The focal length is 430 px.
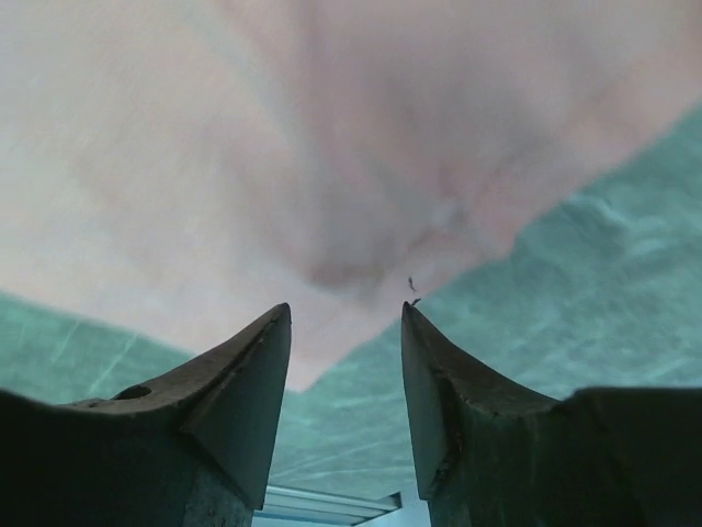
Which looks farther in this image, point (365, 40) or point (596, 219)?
point (596, 219)

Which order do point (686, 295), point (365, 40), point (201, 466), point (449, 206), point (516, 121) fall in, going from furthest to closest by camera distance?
point (686, 295), point (449, 206), point (516, 121), point (365, 40), point (201, 466)

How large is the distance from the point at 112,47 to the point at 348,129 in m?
0.063

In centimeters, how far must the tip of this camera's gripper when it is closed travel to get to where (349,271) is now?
2.8

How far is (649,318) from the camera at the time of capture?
229mm

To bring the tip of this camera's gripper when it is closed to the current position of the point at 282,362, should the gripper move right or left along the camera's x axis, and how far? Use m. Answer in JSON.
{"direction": "left", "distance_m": 0.019}

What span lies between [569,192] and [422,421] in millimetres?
105

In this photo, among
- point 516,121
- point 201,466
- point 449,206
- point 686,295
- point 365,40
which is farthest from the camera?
point 686,295

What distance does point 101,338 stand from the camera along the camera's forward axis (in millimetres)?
188

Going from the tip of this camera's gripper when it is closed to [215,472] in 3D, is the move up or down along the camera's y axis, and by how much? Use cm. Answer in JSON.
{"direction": "down", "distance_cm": 1.9}

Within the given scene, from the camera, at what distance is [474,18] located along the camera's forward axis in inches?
4.26

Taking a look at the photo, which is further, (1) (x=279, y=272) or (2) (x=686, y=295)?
(2) (x=686, y=295)

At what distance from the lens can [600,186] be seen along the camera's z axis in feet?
0.509

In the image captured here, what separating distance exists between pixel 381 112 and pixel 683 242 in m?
0.150

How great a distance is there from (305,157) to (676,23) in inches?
4.26

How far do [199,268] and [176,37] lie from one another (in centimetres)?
8.4

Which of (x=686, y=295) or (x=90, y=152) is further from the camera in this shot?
(x=686, y=295)

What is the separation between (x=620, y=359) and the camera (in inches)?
10.28

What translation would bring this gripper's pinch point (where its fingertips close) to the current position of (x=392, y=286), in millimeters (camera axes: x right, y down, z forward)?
(19, -8, 34)

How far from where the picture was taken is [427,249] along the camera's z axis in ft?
0.556

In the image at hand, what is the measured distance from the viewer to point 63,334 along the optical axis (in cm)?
18.3

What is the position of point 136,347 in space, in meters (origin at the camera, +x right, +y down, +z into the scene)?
(-0.102, 0.039, 0.196)

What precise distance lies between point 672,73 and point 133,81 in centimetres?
15.2

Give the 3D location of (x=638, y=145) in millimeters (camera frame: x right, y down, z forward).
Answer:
(94, -39, 143)

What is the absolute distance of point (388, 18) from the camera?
4.17 inches

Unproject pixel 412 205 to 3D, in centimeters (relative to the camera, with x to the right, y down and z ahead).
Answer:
(1.9, -2.0, 15.2)

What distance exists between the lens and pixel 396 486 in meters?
0.408
